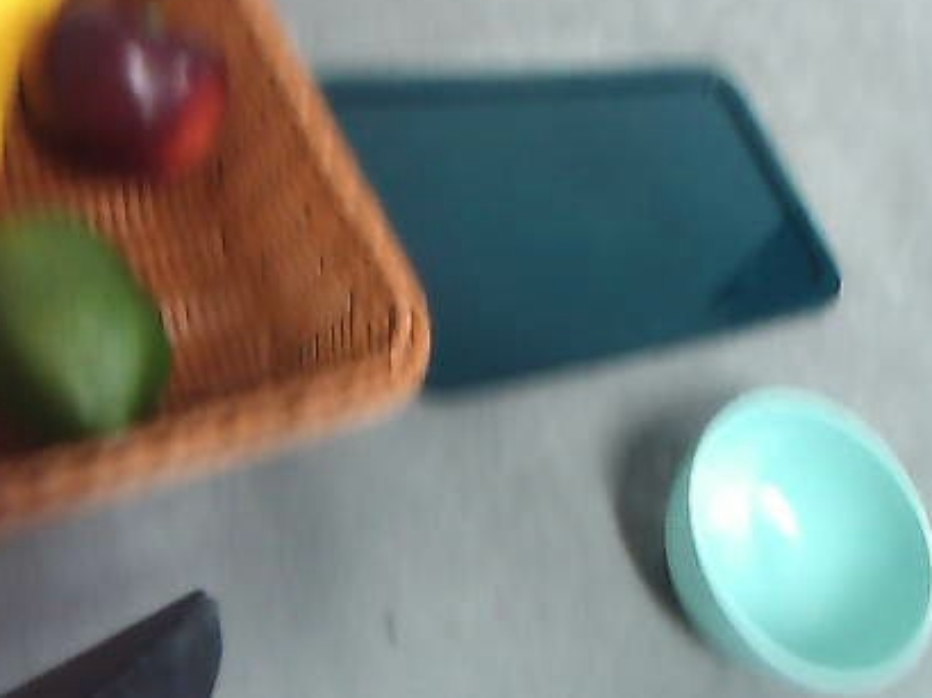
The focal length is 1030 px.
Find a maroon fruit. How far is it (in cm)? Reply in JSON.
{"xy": [130, 92], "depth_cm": 34.2}
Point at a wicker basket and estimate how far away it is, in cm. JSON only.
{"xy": [296, 255], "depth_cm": 37.8}
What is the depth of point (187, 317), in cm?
37.6
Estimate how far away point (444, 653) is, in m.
0.376
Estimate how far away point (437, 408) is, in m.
0.420
